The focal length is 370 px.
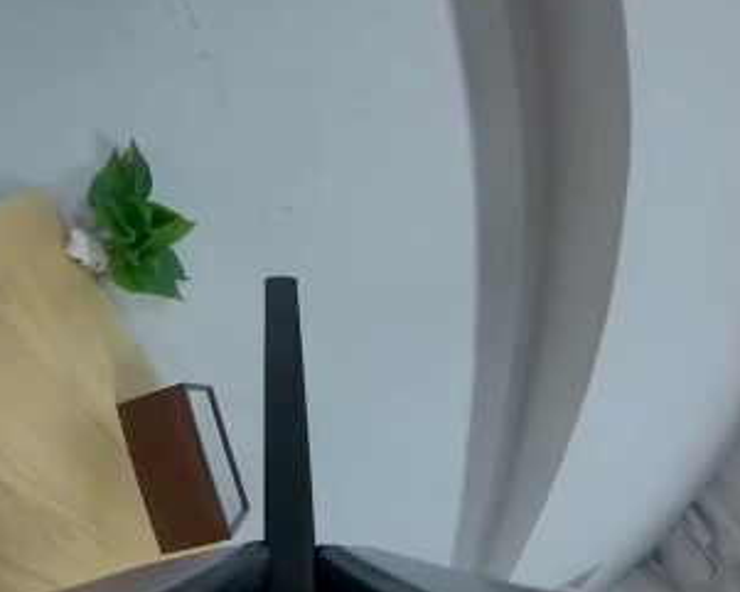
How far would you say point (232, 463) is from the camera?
48.7cm

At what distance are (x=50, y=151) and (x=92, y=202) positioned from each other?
105mm

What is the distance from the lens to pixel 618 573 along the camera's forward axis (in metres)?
2.098

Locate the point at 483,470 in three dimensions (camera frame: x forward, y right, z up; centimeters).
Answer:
(96.0, 32.8, -47.0)

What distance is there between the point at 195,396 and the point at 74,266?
240 millimetres

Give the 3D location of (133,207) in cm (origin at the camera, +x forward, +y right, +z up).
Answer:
(40.3, -28.4, 12.0)

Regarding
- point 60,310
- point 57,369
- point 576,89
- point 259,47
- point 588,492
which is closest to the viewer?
point 57,369

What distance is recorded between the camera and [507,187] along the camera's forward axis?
627 mm

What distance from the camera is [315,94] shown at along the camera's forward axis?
1.559 feet

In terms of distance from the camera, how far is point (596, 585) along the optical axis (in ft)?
6.652

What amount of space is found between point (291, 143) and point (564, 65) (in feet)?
1.407

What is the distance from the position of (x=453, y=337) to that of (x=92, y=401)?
2.006 feet

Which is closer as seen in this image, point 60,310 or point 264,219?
point 60,310

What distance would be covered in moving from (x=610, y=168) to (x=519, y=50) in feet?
0.723

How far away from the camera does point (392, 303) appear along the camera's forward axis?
64.2cm

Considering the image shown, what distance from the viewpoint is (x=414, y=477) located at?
2.865 ft

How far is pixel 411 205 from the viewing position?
22.97 inches

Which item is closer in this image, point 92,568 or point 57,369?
point 92,568

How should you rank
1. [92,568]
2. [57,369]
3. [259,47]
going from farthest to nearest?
1. [259,47]
2. [57,369]
3. [92,568]

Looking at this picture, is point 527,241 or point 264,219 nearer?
point 264,219

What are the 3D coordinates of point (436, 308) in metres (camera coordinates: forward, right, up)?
(0.676, 0.119, -0.021)

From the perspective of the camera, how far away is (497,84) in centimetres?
55.1

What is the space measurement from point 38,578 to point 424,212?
2.109 feet
